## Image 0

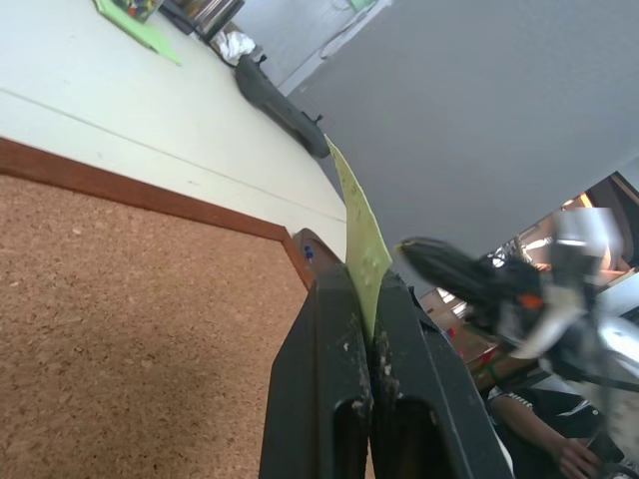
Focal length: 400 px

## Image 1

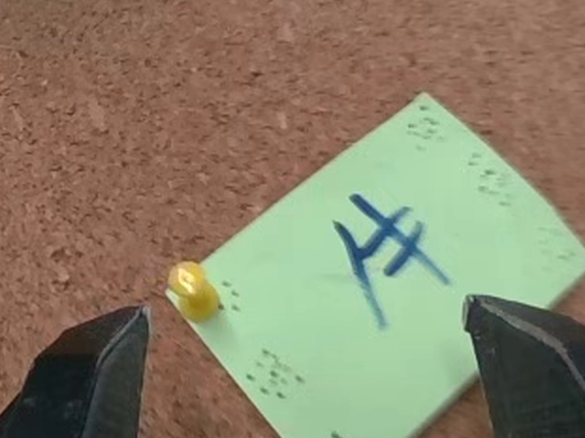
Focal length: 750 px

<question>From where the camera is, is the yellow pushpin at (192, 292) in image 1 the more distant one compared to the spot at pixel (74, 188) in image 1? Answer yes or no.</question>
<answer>No.</answer>
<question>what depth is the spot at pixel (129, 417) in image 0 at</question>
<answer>About 12.3cm.</answer>
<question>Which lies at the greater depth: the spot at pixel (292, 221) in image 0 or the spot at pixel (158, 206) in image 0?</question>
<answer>The spot at pixel (292, 221) in image 0.</answer>
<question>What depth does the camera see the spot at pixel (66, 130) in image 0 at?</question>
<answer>About 20.0cm.</answer>
